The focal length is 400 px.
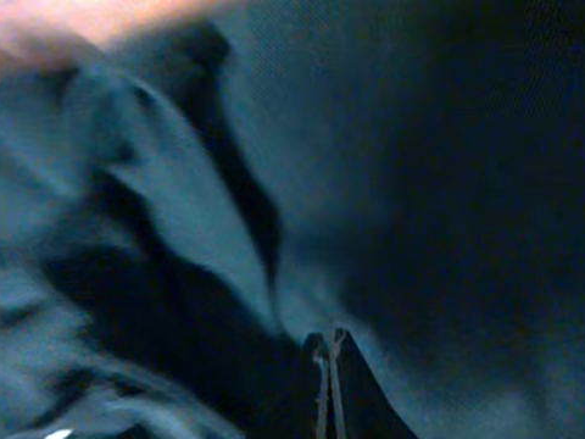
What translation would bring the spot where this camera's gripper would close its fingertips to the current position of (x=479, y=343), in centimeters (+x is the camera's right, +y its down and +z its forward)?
(4.7, 0.2, 1.6)

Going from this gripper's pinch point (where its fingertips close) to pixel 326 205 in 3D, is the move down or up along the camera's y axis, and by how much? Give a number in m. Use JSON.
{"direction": "up", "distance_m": 0.039}

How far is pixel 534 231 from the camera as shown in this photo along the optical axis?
0.343 feet

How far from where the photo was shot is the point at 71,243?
165mm

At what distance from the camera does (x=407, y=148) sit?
0.375ft

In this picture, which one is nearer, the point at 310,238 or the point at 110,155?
the point at 310,238

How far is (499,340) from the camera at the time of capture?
0.11m

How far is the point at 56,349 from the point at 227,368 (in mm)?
80

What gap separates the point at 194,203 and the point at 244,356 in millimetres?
56

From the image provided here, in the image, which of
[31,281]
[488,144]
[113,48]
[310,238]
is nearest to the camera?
[488,144]

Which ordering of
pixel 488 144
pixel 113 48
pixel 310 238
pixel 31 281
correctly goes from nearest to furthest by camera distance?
pixel 488 144 → pixel 310 238 → pixel 113 48 → pixel 31 281

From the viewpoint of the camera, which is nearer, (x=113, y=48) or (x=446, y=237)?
(x=446, y=237)

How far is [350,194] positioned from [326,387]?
0.210ft

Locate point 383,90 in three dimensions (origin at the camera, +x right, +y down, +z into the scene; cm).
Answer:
(2.7, -3.8, 11.4)

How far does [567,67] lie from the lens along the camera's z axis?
9.6cm

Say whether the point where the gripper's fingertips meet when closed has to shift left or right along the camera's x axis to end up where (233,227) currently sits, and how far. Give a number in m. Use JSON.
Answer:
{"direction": "left", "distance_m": 0.027}

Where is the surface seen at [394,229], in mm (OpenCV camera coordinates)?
(31, 3, 118)

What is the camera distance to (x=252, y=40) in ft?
0.41

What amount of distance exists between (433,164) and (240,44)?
72 mm

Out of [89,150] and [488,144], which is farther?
[89,150]

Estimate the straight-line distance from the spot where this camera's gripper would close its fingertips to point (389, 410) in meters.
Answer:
0.04

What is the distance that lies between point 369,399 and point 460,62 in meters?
0.09

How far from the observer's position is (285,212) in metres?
0.13

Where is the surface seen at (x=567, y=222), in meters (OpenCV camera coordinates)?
(0.075, 0.001, 0.102)

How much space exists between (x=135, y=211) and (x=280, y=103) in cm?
7.1

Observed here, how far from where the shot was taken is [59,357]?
0.562 feet

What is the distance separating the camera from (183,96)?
13.7 centimetres
